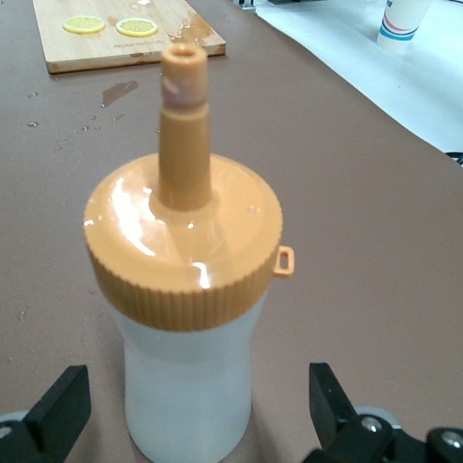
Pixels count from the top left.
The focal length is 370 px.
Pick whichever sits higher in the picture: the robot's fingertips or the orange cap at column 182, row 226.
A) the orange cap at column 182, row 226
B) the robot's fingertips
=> A
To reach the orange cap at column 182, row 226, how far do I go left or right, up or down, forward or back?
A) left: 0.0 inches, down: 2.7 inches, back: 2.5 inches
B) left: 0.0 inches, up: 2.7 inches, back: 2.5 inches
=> B
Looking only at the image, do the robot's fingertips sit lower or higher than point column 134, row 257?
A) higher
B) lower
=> B
